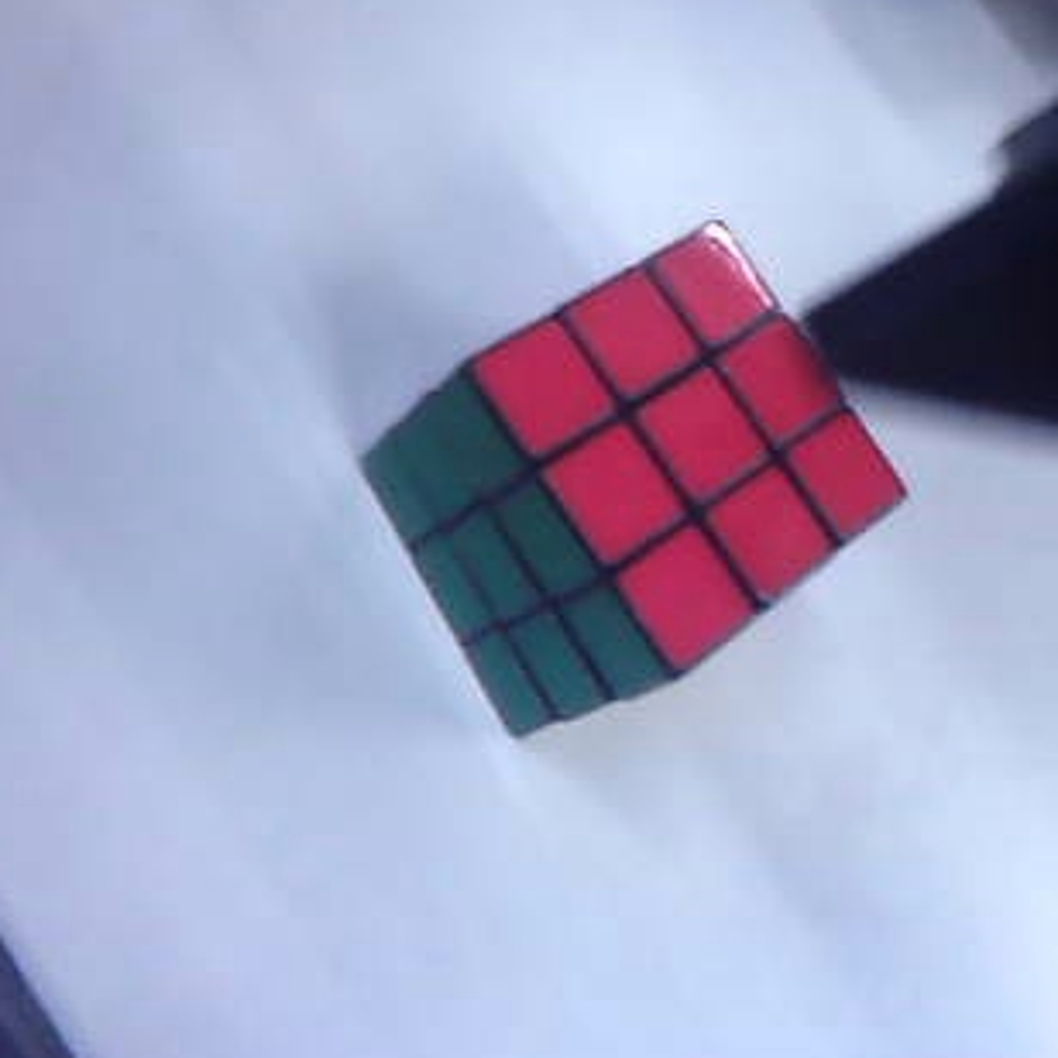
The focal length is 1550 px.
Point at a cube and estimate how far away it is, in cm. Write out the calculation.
Position in the image: (647, 465)
Edge pixels: (530, 326), (727, 641)
Size in the image = √((727 - 530)² + (641 - 326)²) = 372 px
Actual size ≈ 5.6 cm
Distance = focal length × actual size / size in the image = 1550 × 5.6 / 372 = 23.3 cm
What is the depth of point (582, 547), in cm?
22.8
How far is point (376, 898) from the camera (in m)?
0.253
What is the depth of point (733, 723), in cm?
29.5
